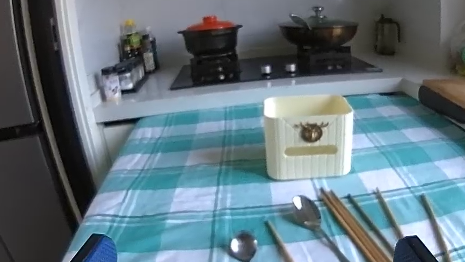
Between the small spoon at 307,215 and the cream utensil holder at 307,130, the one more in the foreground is the small spoon.
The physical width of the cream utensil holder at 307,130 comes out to 157 millimeters.
